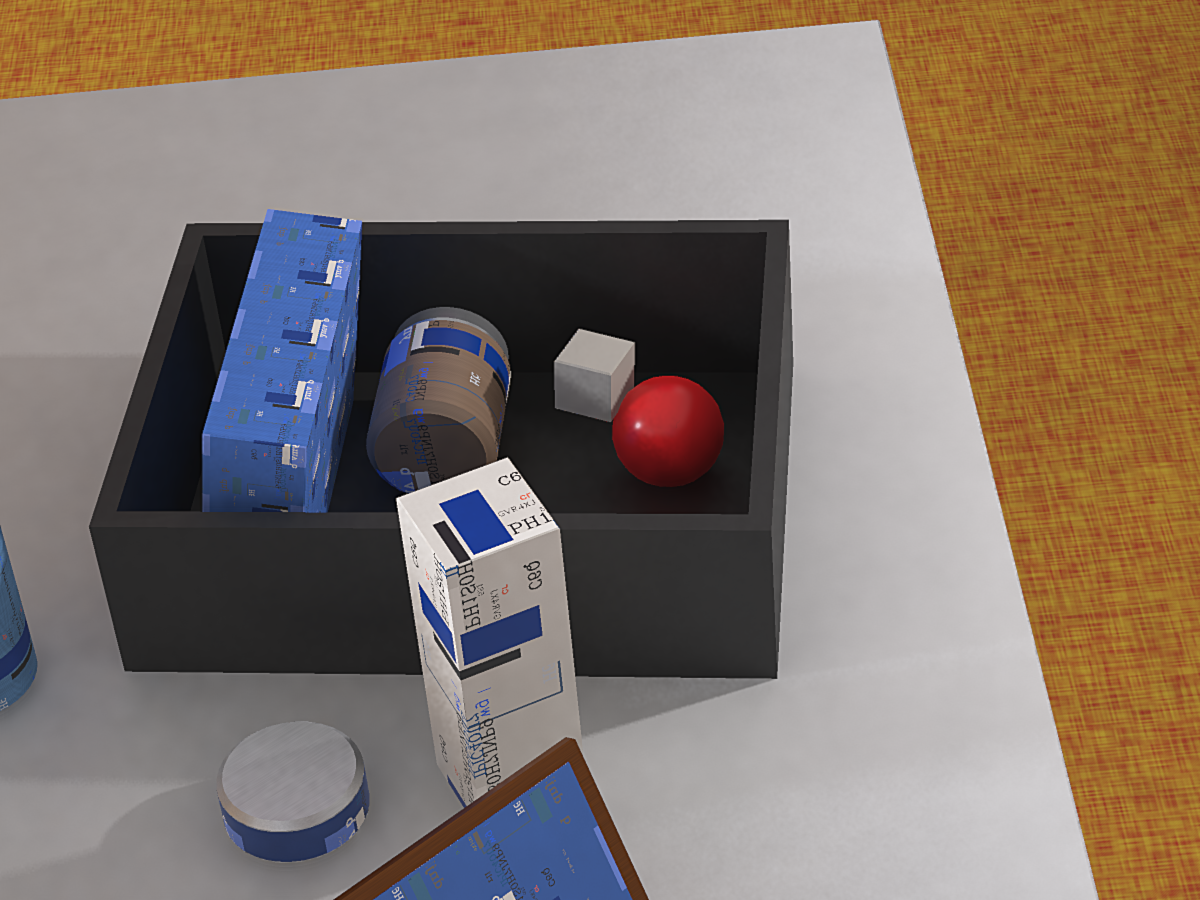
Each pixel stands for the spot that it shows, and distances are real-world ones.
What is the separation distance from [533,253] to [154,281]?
0.330 metres

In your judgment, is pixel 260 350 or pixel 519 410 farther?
pixel 519 410

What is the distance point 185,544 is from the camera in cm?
168.5

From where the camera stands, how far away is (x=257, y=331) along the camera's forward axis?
5.727ft

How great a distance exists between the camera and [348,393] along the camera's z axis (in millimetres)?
1896

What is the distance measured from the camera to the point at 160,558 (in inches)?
66.71

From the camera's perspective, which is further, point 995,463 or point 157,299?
point 995,463

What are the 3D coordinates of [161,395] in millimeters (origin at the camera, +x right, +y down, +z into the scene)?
(-274, -34, 1793)

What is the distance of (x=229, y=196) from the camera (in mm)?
2138

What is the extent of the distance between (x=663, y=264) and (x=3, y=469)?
46.1 centimetres

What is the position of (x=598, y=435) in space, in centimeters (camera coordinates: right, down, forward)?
(-0.1, -1.0, 189.5)

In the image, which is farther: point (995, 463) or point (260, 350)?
point (995, 463)

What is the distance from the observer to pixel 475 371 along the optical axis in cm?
183.7

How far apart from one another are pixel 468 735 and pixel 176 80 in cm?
244.5

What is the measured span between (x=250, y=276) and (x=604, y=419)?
9.46 inches

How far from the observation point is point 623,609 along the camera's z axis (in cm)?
169.0

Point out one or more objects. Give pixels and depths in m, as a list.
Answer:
- block [594, 375]: 1.804 m
- box [489, 624]: 1.537 m

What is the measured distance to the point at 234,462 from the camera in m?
1.683
